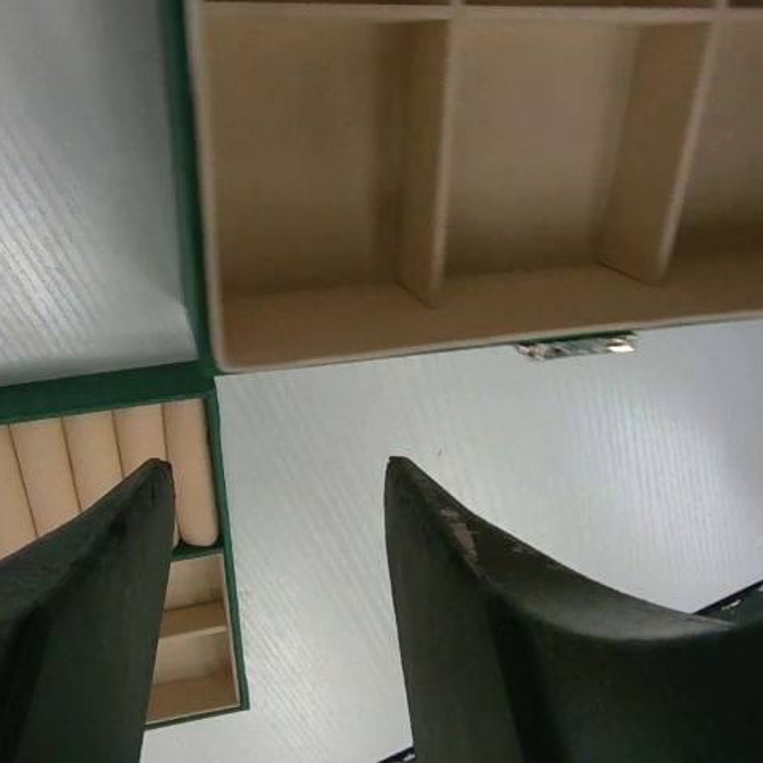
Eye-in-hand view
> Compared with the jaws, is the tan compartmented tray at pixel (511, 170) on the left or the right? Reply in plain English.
Relative to the gripper, the tan compartmented tray at pixel (511, 170) is on the right.
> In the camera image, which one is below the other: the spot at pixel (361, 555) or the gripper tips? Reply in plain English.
In the camera image, the spot at pixel (361, 555) is below the gripper tips.
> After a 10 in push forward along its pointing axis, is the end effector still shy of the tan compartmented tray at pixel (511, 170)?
no
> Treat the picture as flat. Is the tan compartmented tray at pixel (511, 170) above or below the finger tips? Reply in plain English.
In the picture, the tan compartmented tray at pixel (511, 170) is above the finger tips.
